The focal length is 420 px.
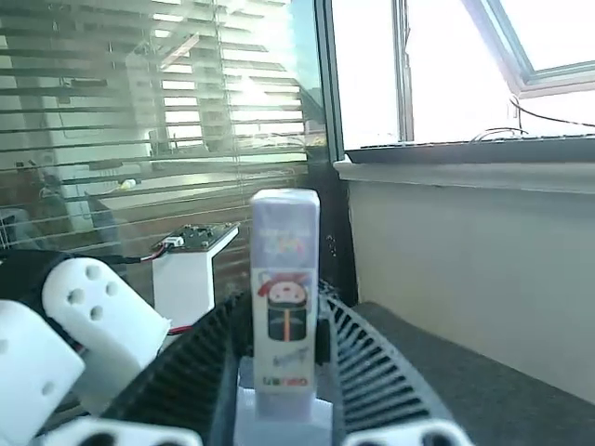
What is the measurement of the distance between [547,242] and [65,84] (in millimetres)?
648

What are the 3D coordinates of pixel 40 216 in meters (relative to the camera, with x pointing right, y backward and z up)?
(-0.370, -0.580, 0.009)

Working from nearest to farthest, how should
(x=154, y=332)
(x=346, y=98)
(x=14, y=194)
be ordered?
(x=154, y=332), (x=14, y=194), (x=346, y=98)

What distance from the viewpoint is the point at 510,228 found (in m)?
0.511

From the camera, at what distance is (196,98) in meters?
0.654

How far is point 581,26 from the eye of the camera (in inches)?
30.42

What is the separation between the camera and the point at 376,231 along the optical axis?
0.736 meters

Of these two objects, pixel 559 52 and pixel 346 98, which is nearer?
pixel 346 98

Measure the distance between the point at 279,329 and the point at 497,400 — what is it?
1.592 feet

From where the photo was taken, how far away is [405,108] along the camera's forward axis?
0.797 metres

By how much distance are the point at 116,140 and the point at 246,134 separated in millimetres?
197

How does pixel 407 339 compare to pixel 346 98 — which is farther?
pixel 346 98

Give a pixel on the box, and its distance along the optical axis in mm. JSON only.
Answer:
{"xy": [285, 297], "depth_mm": 109}

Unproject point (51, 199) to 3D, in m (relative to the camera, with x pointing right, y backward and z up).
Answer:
(-0.358, -0.585, 0.033)

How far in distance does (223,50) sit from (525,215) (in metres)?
0.498

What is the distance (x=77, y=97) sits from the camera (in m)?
0.585

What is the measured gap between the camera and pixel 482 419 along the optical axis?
46.9 cm

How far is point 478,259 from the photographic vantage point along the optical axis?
0.563 meters
